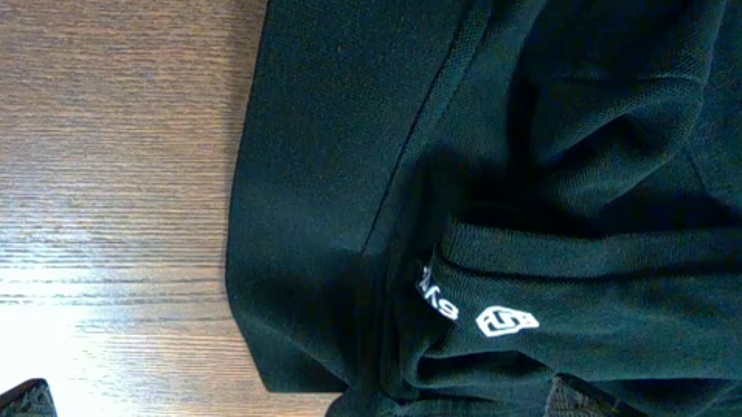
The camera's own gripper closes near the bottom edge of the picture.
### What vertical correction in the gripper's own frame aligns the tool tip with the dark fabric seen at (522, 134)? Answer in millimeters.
27 mm up

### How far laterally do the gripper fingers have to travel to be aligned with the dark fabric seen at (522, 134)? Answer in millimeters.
72 mm to the right

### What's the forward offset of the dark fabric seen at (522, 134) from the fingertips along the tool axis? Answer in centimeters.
9.2 cm

